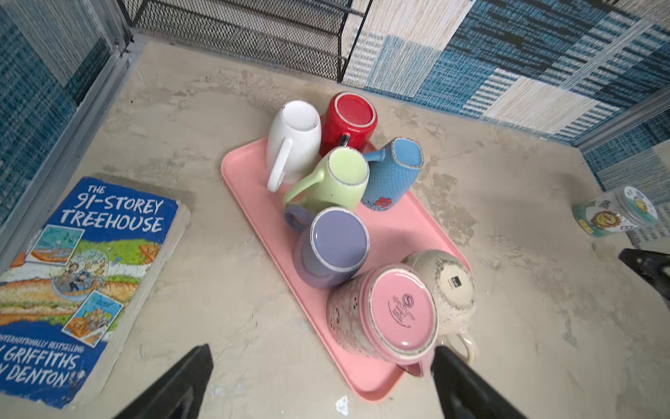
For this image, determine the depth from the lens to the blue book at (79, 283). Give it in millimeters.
Relative to the camera, the blue book at (79, 283) sits at a depth of 242 mm.
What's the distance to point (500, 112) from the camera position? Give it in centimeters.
The distance from the camera to point (500, 112) is 62.3 cm.
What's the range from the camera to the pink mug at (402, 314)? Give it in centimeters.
Seen from the camera, the pink mug at (402, 314) lies at a depth of 22.5 cm.
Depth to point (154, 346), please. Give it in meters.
From the lens, point (154, 346) is about 0.259 m away.
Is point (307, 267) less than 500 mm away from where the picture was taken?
Yes.
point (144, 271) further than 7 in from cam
Yes.
